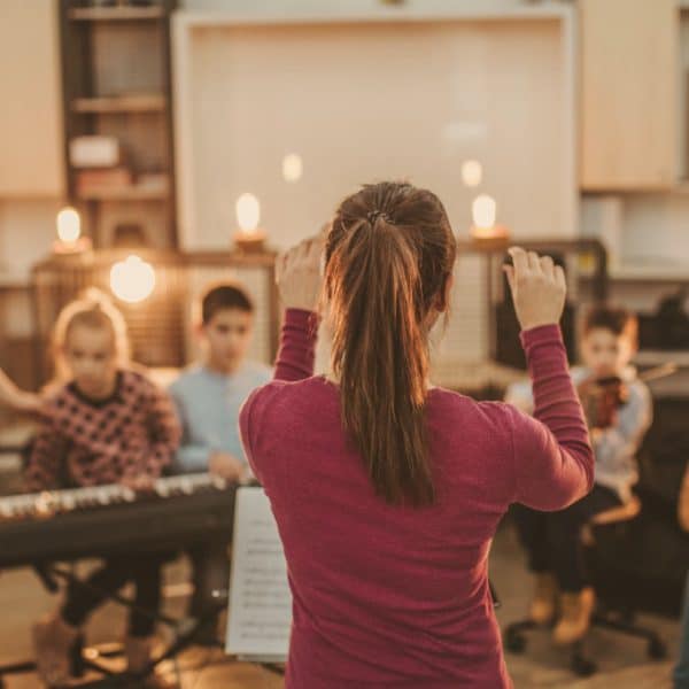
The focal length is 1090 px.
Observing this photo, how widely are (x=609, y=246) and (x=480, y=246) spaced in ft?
6.65

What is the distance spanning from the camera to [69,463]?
276cm

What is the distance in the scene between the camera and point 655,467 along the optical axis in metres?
3.46

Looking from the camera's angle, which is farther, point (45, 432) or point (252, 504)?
point (45, 432)

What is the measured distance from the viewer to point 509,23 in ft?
15.5

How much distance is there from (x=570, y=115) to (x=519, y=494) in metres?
3.68

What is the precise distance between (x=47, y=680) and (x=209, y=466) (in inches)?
25.6

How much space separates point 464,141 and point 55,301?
192 centimetres

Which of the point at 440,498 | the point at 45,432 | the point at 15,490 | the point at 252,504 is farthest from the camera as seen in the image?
the point at 15,490

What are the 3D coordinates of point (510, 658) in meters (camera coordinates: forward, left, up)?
(2.95, -0.45, -0.85)

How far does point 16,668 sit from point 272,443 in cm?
183

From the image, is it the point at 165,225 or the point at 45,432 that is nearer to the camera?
the point at 45,432

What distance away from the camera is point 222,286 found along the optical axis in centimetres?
293

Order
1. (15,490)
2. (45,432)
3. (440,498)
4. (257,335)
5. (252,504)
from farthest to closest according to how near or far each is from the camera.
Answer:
1. (257,335)
2. (15,490)
3. (45,432)
4. (252,504)
5. (440,498)

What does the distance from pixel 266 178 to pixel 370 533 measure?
3932 millimetres

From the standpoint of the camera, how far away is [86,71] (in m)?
4.86

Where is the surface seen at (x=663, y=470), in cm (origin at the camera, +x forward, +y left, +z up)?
(347, -101, -40)

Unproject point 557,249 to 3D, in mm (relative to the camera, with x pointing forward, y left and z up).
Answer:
(3990, -779, 346)

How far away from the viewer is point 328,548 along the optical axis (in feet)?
3.64

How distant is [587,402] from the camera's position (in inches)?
110

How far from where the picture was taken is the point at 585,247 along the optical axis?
11.6ft

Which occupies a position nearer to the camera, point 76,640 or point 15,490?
point 76,640

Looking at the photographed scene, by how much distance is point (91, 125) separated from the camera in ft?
16.1
